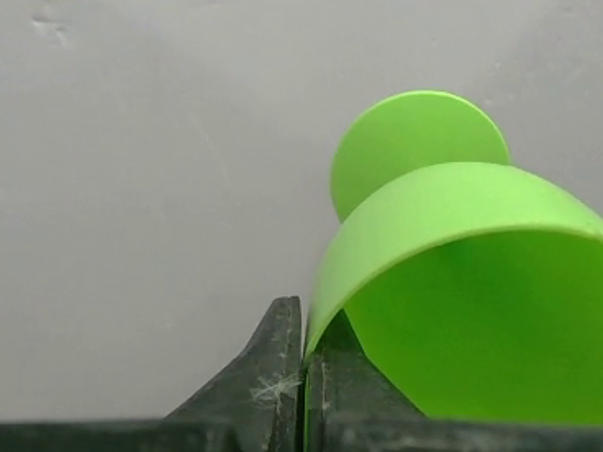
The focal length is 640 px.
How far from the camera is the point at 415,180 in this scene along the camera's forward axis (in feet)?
0.494

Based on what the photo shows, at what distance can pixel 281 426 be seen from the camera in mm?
78

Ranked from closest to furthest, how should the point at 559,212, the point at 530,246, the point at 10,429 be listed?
the point at 10,429 < the point at 559,212 < the point at 530,246

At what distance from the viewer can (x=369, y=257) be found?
0.112 meters

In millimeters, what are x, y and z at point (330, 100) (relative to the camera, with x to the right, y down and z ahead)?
(26, -114, 588)

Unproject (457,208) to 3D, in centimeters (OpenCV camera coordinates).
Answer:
(2.8, -0.3, 11.5)

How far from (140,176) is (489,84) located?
1.133 feet

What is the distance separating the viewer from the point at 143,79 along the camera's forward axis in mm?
535

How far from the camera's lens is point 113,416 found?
60.2cm

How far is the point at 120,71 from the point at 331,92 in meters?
0.185

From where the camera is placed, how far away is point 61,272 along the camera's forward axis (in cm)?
55.4

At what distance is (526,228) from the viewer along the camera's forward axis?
3.87 inches

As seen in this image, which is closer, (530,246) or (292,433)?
(292,433)

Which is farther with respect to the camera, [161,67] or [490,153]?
[161,67]

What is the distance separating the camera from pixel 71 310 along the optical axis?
565mm

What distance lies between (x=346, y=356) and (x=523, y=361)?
7.8 centimetres

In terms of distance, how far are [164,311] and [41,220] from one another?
0.135m
